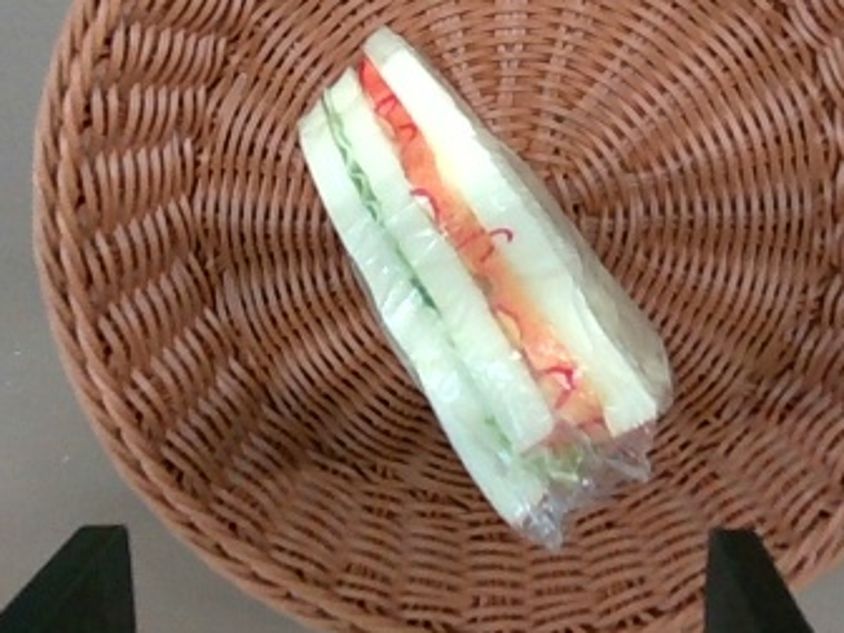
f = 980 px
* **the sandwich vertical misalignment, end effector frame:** up 2.4 centimetres
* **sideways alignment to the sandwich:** right 0.8 centimetres
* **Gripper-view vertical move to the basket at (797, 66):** up
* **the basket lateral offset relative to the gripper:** right 11.1 centimetres
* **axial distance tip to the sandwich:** 9.0 centimetres
